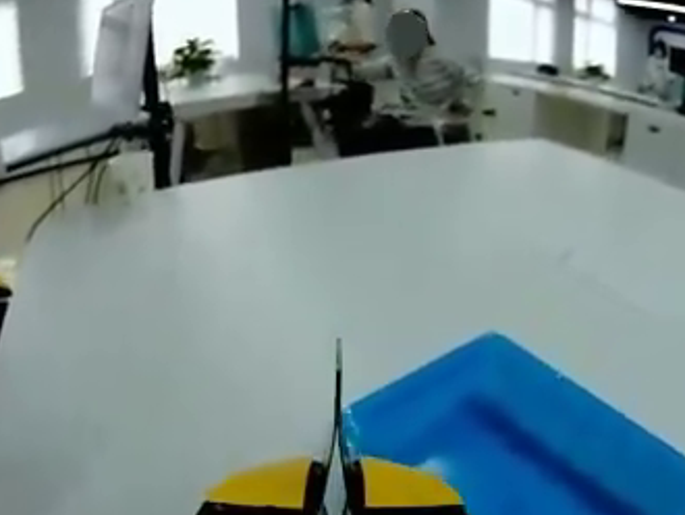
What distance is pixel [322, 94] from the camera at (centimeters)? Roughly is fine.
About 213 centimeters.
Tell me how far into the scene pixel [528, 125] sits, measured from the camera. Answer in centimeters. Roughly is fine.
292 centimeters.
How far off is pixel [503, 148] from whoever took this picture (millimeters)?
Roughly 945 millimeters from the viewpoint.
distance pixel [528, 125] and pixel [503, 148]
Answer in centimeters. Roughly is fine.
Somewhere around 232 centimeters.
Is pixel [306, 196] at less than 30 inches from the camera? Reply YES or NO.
YES
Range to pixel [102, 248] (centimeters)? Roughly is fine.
49 centimeters.
